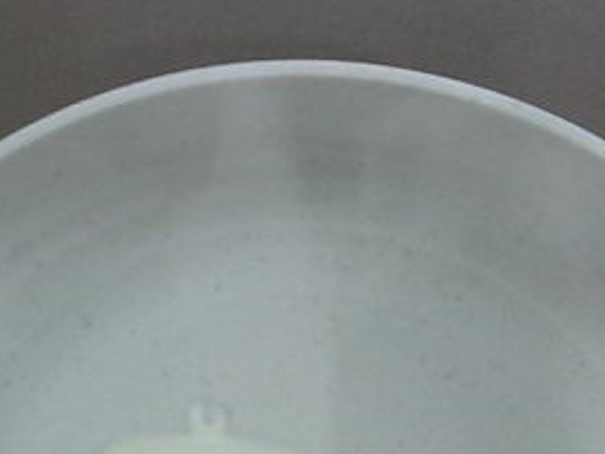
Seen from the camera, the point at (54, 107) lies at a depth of 20 centimeters.
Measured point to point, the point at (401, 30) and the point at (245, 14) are 3 centimeters apart.
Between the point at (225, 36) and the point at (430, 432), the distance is 8 centimeters.
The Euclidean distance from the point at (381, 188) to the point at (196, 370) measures 5 centimeters.
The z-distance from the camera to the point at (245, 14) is 20 centimeters.
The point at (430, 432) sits 19 centimeters from the camera.
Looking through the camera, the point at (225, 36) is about 20 centimeters away.
